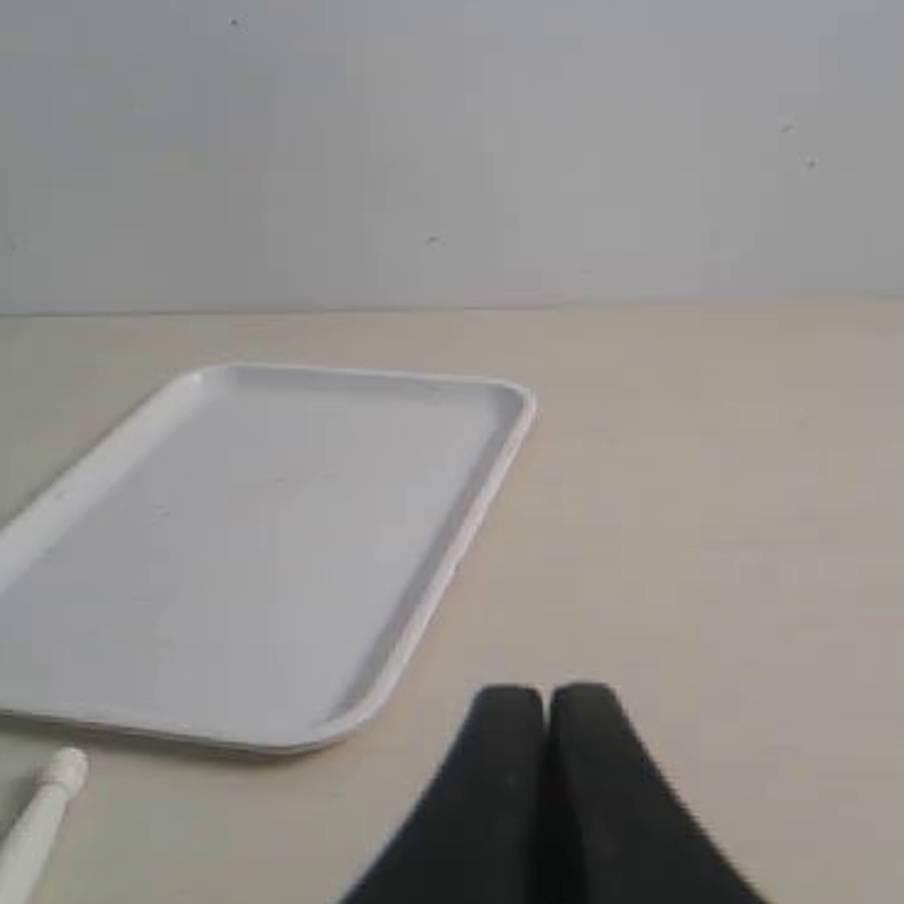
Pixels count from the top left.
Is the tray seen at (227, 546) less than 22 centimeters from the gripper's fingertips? no
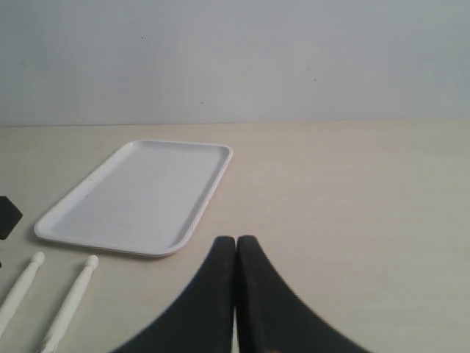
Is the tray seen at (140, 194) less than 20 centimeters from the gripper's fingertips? no
